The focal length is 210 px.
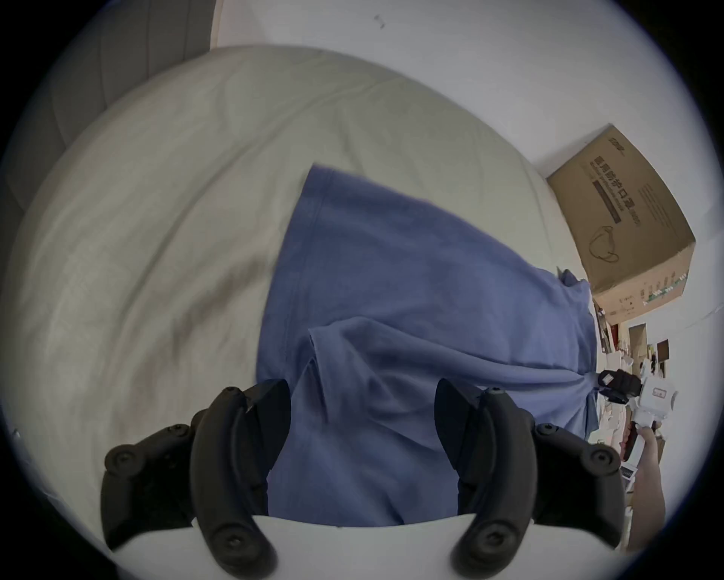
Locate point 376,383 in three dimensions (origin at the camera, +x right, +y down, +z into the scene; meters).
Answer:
(0.010, 0.063, 0.138)

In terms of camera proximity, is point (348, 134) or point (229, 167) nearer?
point (229, 167)

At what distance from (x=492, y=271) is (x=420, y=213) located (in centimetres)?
10.6

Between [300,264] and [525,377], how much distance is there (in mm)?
274

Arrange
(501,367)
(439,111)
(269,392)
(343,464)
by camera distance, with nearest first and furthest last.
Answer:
1. (269,392)
2. (343,464)
3. (501,367)
4. (439,111)

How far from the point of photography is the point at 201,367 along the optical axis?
0.105 meters

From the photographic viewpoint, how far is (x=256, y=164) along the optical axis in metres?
0.162

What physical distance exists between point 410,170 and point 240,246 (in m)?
0.207

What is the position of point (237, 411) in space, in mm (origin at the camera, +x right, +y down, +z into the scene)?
(-47, 45, 63)

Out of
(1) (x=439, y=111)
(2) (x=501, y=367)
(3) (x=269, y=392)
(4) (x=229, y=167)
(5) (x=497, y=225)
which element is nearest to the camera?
(3) (x=269, y=392)

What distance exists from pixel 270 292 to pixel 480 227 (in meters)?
0.254

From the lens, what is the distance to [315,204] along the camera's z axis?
167 mm

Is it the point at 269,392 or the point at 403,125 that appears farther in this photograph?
the point at 403,125

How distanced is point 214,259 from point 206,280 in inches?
0.63

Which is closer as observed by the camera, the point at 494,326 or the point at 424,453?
the point at 424,453

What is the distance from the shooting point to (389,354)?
0.155 metres

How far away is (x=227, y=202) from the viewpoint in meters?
0.142

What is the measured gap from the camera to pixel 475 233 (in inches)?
8.67

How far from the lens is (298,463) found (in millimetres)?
106

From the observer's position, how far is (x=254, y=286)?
13.3 centimetres

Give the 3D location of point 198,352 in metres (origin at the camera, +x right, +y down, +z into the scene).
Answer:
(-0.105, 0.039, 0.107)

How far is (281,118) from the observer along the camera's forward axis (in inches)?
7.64

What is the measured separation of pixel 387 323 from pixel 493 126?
3.025 feet
